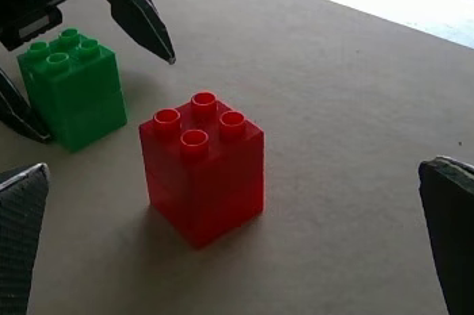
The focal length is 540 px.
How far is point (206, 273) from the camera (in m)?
0.174
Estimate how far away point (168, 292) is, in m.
0.169
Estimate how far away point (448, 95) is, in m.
0.239
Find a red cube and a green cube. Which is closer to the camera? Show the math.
Red cube: at (202, 149), depth ≈ 16.5 cm
Green cube: at (69, 72), depth ≈ 21.6 cm
Comparison: 16.5 < 21.6
Closer to the camera: red cube
